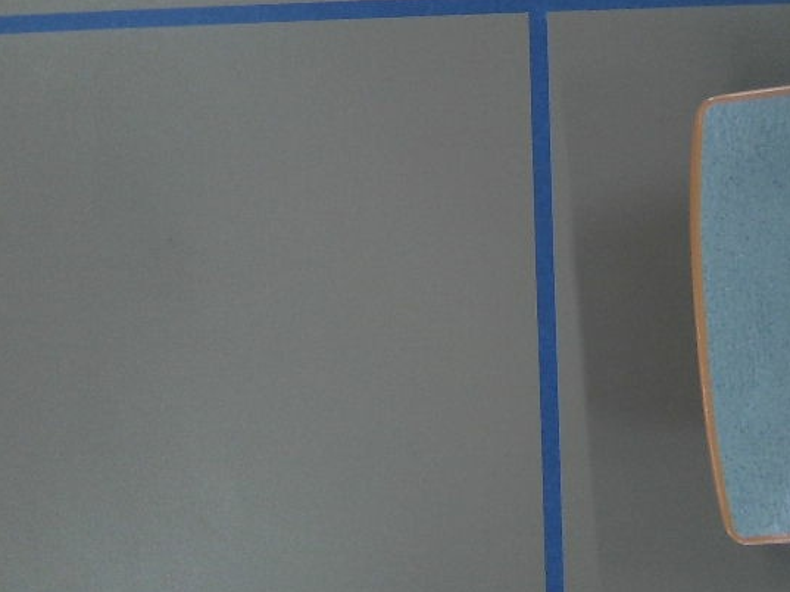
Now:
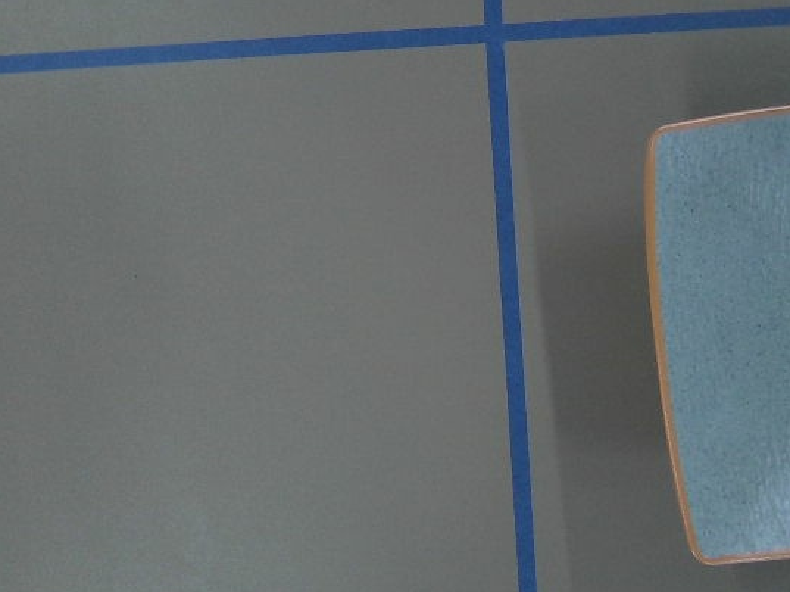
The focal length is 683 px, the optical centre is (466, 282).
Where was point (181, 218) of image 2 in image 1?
[217, 182]
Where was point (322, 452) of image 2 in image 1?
[351, 421]
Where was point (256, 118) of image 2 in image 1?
[295, 83]
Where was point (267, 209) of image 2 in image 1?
[302, 176]
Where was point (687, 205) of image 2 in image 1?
[732, 180]
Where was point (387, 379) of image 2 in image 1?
[418, 350]
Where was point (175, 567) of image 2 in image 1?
[201, 531]
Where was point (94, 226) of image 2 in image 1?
[130, 187]
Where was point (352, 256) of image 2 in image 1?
[387, 226]
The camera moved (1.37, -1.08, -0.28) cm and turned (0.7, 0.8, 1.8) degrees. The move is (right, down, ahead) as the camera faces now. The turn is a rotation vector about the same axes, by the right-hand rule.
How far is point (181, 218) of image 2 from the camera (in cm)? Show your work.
Same point in image 1: (217, 182)
Lens distortion: small
Without the rotation = (217, 182) rotated by (-0.7, -0.8, -1.8) degrees = (204, 198)
Shift in x = 204 − 181 = 23 px
Pixels from centre = 204 − 466 = -262 px
Depth = (focal length × move right − pixels from centre × move ahead) / shift = (683 × 1.37 − (-262) × (-0.28)) / 23 = (935.71 − 73.36) / 23 = 862.35 / 23 = 37.5 cm
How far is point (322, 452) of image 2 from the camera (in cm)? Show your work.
Same point in image 1: (351, 421)
Lens distortion: small
Without the rotation = (351, 421) rotated by (-0.7, -0.8, -1.8) degrees = (345, 434)
Shift in x = 345 − 322 = 23 px
Pixels from centre = 345 − 466 = -121 px
Depth = (focal length × move right − pixels from centre × move ahead) / shift = (683 × 1.37 − (-121) × (-0.28)) / 23 = (935.71 − 33.88) / 23 = 901.83 / 23 = 39.2 cm
